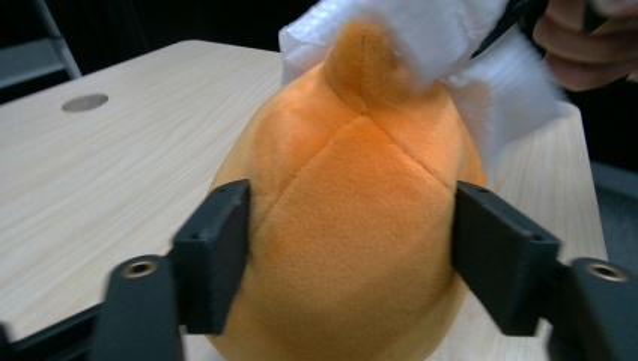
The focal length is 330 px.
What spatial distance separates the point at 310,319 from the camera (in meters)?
0.080

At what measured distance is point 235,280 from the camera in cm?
7.8

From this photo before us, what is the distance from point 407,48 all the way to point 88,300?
0.209 m

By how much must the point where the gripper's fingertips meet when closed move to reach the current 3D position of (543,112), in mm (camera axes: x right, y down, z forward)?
(80, -34, 17)

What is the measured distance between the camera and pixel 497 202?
0.081 metres

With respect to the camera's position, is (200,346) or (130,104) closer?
(200,346)

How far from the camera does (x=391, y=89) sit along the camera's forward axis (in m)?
0.086

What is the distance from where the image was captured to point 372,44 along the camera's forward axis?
0.269ft

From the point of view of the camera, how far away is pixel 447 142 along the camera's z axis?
88mm

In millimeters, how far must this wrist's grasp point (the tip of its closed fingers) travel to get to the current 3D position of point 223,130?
246

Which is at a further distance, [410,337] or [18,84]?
[18,84]

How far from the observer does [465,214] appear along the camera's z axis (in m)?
0.084

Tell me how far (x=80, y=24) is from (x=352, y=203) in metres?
2.001

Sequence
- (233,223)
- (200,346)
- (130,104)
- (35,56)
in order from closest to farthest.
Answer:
(233,223) → (200,346) → (130,104) → (35,56)

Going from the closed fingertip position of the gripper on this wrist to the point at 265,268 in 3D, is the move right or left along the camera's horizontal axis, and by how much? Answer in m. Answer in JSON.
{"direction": "left", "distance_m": 0.024}

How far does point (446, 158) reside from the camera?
0.087 m

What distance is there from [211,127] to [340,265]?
0.943 feet

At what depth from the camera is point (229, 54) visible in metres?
0.507

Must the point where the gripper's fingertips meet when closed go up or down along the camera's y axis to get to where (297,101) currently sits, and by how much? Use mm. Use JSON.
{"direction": "up", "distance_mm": 28}

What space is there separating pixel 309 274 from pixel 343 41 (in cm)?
6.0

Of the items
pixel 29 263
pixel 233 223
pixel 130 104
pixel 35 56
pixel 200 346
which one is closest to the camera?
pixel 233 223

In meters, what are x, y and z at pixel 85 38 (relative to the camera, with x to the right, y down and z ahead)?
(-1.139, -0.695, 1.583)

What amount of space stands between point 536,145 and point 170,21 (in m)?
1.369

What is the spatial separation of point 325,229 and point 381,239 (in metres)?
0.014

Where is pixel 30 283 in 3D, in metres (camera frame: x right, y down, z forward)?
(-0.171, 0.062, 0.192)

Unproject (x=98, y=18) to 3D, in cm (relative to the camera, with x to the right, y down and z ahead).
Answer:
(-100.0, -73.8, 147.6)

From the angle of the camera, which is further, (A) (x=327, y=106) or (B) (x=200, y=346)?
(B) (x=200, y=346)
